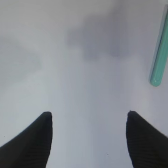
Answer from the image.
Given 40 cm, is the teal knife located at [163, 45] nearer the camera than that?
Yep.
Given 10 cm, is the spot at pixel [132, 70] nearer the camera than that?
Nope.
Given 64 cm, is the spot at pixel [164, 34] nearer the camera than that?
Yep.
